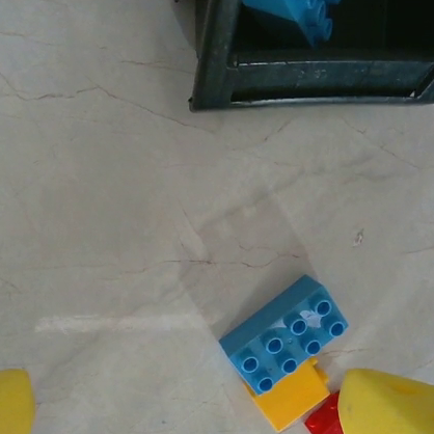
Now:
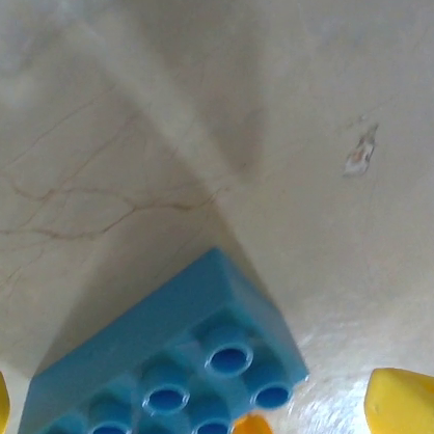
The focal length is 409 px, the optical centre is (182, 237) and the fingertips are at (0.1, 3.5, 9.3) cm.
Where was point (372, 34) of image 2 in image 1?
[359, 199]
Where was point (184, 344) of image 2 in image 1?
[303, 305]
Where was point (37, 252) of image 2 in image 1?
[240, 272]
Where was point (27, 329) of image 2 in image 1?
[225, 311]
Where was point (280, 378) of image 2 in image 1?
[340, 320]
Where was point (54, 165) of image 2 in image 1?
[255, 237]
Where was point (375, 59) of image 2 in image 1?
[361, 207]
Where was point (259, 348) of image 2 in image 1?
[332, 306]
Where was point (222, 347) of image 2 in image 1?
[321, 302]
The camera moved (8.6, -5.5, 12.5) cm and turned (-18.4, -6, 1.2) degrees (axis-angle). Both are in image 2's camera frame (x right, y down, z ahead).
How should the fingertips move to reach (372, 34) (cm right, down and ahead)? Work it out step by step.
Same point in image 1: (359, 199)
Lens distortion: small
With the camera's turn undone = (359, 199) rotated by (18.4, 6, -1.2) degrees = (430, 46)
Shift in x = 430 − 372 = 58 px
Pixels from centre = 430 − 182 = 248 px
Depth = (focal length × move right − pixels from centre × move ahead) ÷ shift = (409 × 8.6 − 248 × 12.5) ÷ 58 = (3517.4 − 3100) ÷ 58 = 417.4 ÷ 58 = 7.2 cm
Right of the camera = (x − centre x) × depth ÷ focal length = (372 − 182) × 7.2 ÷ 409 = 3.3 cm
Down from the camera = (y − centre y) × depth ÷ focal length = (34 − 237) × 7.2 ÷ 409 = -3.6 cm
From the fingertips = (right, down, depth) − fingertips = (3.3, -3.6, 7.2) − (0.1, 3.5, 9.3) = (3.2, -7.1, -2.1) cm
Is that point where the fingertips would close? no
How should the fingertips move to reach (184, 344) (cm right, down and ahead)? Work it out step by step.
Same point in image 1: (303, 305)
Lens distortion: small
With the camera's turn undone = (303, 305) rotated by (18.4, 6, -1.2) degrees = (352, 169)
Shift in y = 169 − 344 = -175 px
Pixels from centre = 169 − 237 = -68 px
Depth = (focal length × move down − pixels from centre × move ahead) ÷ shift = (409 × (-5.5) − (-68) × 12.5) ÷ (-175) = (-2249.5 − (-850)) ÷ (-175) = -1399.5 ÷ (-175) = 8.0 cm
Right of the camera = (x − centre x) × depth ÷ focal length = (184 − 182) × 8.0 ÷ 409 = 0.0 cm
Down from the camera = (y − centre y) × depth ÷ focal length = (344 − 237) × 8.0 ÷ 409 = 2.1 cm
From the fingertips = (right, down, depth) − fingertips = (0.0, 2.1, 8.0) − (0.1, 3.5, 9.3) = (-0.1, -1.4, -1.3) cm
Is that point where the fingertips would close? no
